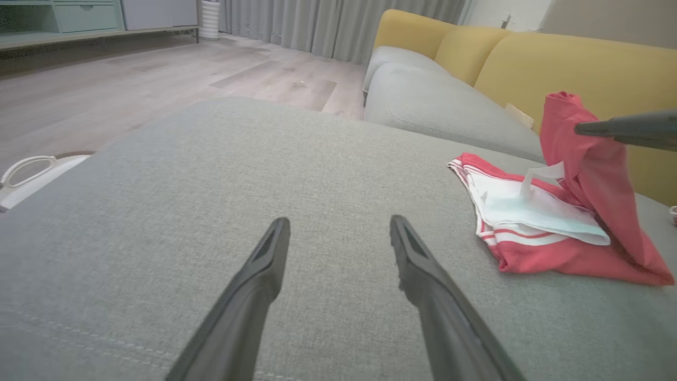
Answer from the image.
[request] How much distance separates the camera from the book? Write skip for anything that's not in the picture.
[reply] skip
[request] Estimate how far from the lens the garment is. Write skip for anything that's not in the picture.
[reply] 258 mm.
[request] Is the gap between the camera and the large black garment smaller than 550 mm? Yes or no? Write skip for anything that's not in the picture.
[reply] skip
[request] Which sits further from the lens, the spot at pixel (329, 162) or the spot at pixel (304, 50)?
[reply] The spot at pixel (304, 50).
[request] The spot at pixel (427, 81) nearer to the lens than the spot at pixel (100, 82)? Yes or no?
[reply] Yes.
